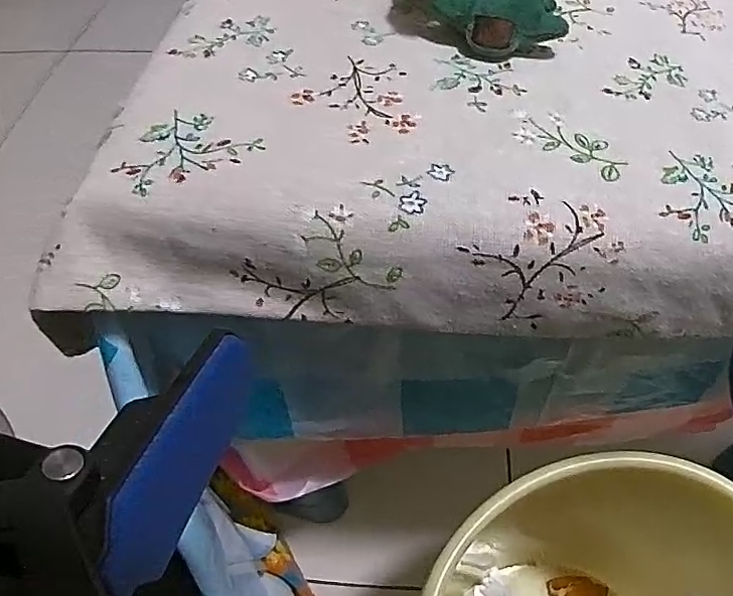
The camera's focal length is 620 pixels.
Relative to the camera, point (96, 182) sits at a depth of 21.3 cm.
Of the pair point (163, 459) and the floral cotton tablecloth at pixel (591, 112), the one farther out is the floral cotton tablecloth at pixel (591, 112).
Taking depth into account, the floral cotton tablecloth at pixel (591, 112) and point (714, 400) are 19.5 cm apart.
